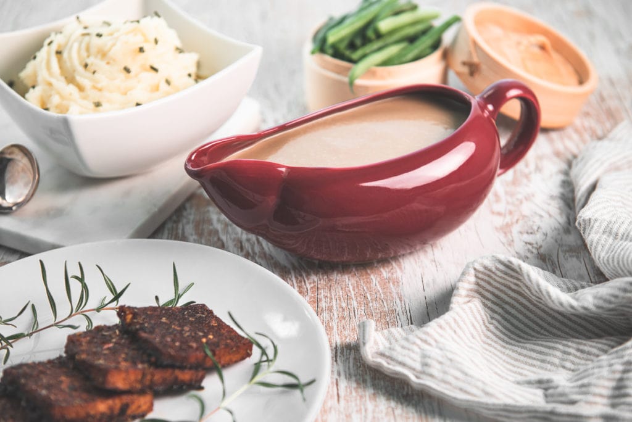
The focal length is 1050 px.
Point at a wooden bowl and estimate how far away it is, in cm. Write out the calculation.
Pixel: (371, 82)
Endpoints: (305, 82), (447, 68)
Size in pixels = √((447 − 305)² + (82 − 68)²) = 143 px
Real size ≈ 10.2 cm
Distance = focal length × real size / size in pixels = 1050 × 10.2 / 143 = 74.9 cm
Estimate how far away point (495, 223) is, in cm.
65.3
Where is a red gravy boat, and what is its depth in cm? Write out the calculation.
Pixel: (370, 188)
Endpoints: (223, 211), (534, 140)
Size in pixels = √((534 − 223)² + (211 − 140)²) = 319 px
Real size ≈ 17.1 cm
Distance = focal length × real size / size in pixels = 1050 × 17.1 / 319 = 56.3 cm
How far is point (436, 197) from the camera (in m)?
0.566
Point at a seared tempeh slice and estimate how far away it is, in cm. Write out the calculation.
Pixel: (125, 363)
Endpoints: (66, 343), (200, 387)
Size in pixels = √((200 − 66)² + (387 − 343)²) = 141 px
Real size ≈ 6.5 cm
Distance = focal length × real size / size in pixels = 1050 × 6.5 / 141 = 48.4 cm
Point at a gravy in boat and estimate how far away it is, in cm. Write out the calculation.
Pixel: (362, 134)
Endpoints: (226, 158), (468, 111)
Size in pixels = √((468 − 226)² + (158 − 111)²) = 247 px
Real size ≈ 14.0 cm
Distance = focal length × real size / size in pixels = 1050 × 14.0 / 247 = 59.5 cm
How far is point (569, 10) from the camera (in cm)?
102.5
